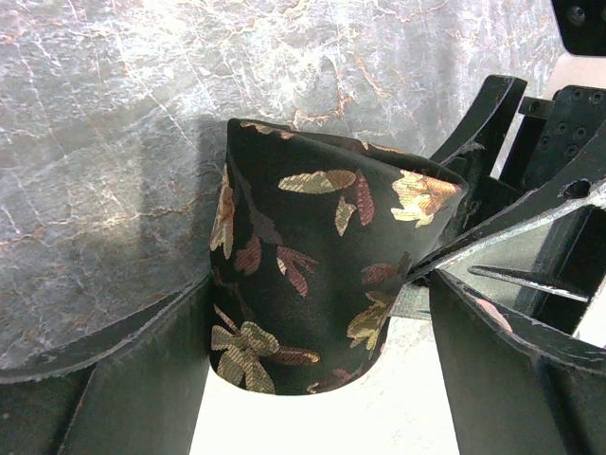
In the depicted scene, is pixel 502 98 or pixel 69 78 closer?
pixel 69 78

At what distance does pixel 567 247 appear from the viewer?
0.520ft

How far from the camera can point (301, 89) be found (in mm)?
178

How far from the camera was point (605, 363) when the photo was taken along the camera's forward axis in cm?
6.5

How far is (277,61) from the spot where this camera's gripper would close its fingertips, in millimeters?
91

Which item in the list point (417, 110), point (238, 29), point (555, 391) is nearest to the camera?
point (555, 391)

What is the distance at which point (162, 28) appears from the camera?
136 millimetres

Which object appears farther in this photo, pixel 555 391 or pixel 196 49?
pixel 196 49

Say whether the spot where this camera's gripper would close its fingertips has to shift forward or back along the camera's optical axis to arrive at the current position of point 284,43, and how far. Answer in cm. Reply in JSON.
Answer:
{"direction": "forward", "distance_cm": 2.1}

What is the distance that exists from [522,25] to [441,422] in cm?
33.9

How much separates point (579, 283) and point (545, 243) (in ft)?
0.071

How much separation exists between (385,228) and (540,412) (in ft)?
0.195

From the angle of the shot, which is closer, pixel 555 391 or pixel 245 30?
pixel 555 391

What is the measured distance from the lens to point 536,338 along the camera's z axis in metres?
0.082

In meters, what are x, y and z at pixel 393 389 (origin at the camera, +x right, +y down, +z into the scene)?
(0.055, 0.099, 0.246)

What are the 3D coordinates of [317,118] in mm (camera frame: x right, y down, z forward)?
(7, -49, 186)

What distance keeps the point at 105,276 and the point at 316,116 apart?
109mm

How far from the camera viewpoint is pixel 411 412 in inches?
10.34

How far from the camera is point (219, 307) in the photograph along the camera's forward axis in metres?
0.131

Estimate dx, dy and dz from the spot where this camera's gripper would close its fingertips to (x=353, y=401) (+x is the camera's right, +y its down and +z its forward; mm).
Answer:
(20, 75, 71)

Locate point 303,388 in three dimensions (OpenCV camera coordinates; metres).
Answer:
(0.000, 0.050, 0.128)

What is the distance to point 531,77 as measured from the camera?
1.219 ft

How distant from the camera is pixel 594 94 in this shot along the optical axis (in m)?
0.164

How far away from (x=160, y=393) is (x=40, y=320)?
48mm

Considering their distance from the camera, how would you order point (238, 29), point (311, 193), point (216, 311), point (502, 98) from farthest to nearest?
point (502, 98)
point (238, 29)
point (216, 311)
point (311, 193)

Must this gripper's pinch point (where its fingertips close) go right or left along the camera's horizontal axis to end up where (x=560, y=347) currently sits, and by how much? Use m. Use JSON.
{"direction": "right", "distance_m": 0.043}

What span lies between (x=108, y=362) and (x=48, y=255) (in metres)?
0.059
